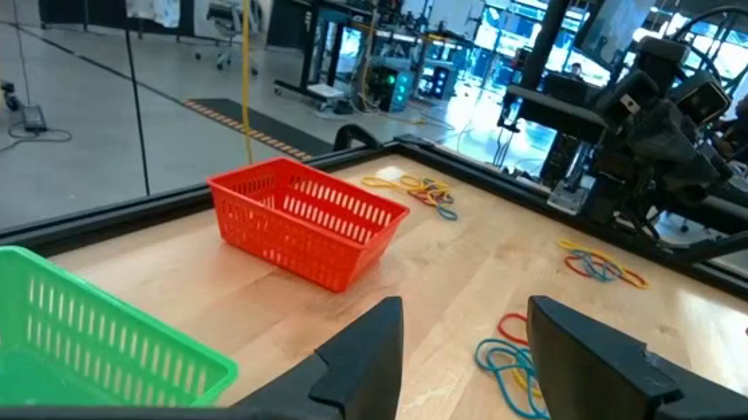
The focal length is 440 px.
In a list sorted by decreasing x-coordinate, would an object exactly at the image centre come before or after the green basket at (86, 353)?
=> Before
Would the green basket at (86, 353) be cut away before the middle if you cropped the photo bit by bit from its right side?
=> No
